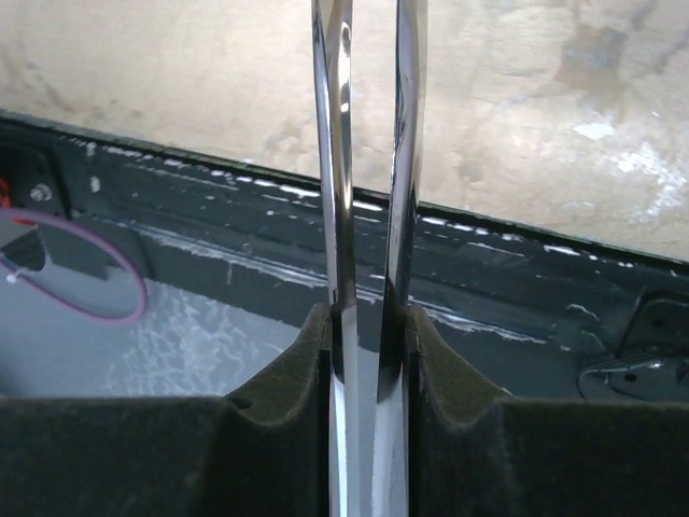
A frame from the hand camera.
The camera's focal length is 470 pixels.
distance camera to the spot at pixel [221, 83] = 0.278 m.
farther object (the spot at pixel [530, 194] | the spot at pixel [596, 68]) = The spot at pixel [530, 194].
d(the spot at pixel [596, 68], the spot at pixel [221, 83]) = 0.201 m.
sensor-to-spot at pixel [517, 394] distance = 0.290 m.
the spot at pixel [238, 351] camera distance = 0.395 m.
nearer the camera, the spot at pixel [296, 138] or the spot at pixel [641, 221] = The spot at pixel [641, 221].
